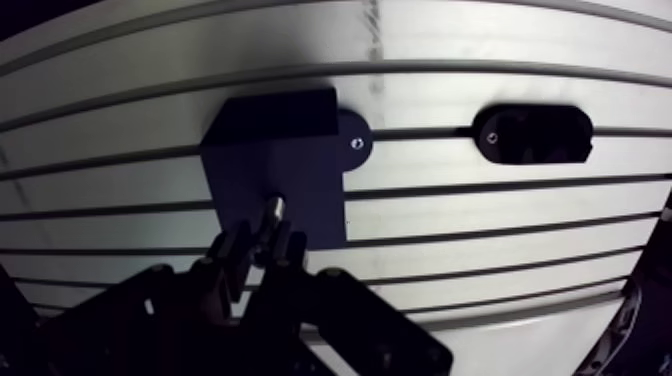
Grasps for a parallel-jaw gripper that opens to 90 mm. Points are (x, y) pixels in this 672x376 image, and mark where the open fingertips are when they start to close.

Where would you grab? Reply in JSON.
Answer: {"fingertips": [[536, 167], [540, 92]]}

